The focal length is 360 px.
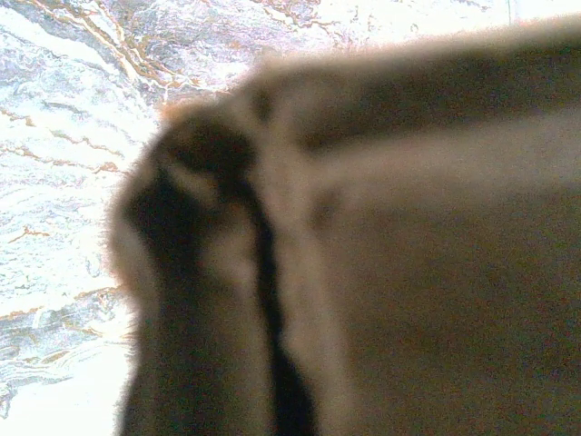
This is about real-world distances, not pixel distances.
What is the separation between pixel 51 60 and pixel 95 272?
0.141 m

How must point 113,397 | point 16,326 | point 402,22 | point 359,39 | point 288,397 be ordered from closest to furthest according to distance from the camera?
point 288,397
point 16,326
point 113,397
point 359,39
point 402,22

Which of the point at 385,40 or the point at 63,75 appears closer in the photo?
the point at 63,75

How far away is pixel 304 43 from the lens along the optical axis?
329 mm

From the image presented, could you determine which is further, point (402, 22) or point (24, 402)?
point (402, 22)

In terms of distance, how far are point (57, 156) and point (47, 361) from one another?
0.447 feet

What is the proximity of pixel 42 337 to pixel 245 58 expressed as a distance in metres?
0.255

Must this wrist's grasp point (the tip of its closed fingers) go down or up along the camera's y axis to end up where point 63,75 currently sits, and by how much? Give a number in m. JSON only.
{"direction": "up", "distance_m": 0.127}

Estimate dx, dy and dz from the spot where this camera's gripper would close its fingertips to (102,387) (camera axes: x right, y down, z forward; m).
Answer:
(-0.141, 0.087, 0.162)

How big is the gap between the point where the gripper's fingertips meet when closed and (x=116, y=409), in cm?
24.1

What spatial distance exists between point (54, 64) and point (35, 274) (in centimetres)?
13.5

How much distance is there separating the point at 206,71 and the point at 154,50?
0.131ft

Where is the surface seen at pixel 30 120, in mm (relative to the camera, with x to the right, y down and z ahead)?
(-164, -61, 219)

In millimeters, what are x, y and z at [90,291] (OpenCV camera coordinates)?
(-143, 50, 246)

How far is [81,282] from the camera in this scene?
0.242 m

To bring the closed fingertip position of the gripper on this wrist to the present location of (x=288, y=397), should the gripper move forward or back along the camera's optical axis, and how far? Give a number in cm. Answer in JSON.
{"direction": "back", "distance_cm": 3.3}

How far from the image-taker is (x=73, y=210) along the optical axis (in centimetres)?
23.6

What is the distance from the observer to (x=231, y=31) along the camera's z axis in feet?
0.945

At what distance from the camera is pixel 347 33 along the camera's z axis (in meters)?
0.356

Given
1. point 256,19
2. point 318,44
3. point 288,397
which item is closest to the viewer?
point 288,397

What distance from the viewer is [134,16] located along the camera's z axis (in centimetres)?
24.7

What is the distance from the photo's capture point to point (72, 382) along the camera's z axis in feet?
0.802

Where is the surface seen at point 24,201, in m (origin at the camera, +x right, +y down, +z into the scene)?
(-0.170, -0.011, 0.221)

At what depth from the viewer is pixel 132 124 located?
0.827 ft

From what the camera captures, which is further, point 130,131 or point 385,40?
point 385,40

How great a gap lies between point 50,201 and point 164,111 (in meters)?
0.099

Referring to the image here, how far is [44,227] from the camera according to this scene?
0.747ft
